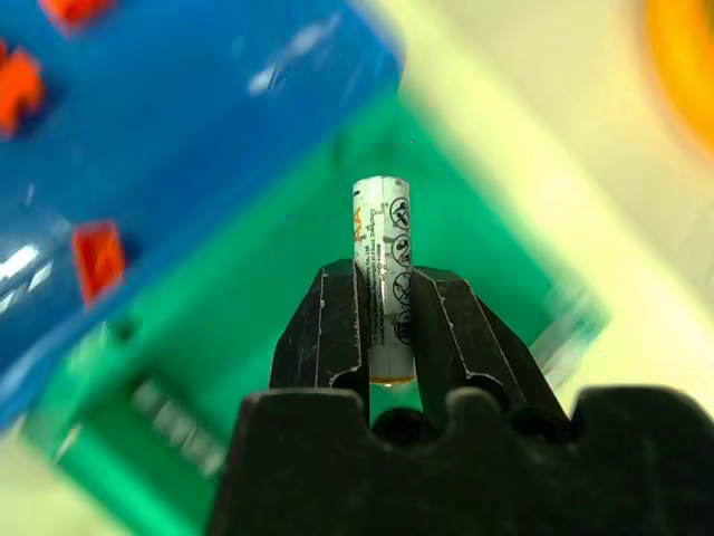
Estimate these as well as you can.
From the camera's viewpoint, the closer of the battery near (382, 279) and the surface at (296, 342) is the surface at (296, 342).
Of the surface at (48, 85) and the surface at (653, 501), the more remote from the camera is the surface at (48, 85).
Measured point to point, the surface at (210, 101) and the battery near (382, 279) are 15.1 cm apart.
